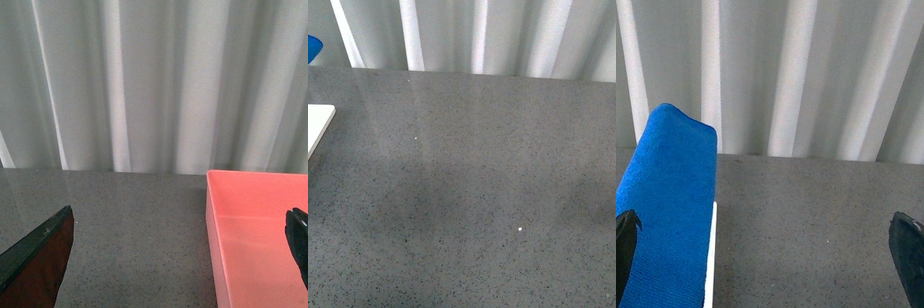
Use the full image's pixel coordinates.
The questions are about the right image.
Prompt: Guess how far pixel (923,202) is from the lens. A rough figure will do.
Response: 60 cm

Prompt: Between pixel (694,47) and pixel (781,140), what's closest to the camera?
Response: pixel (694,47)

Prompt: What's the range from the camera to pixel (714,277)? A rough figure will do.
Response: 39 cm

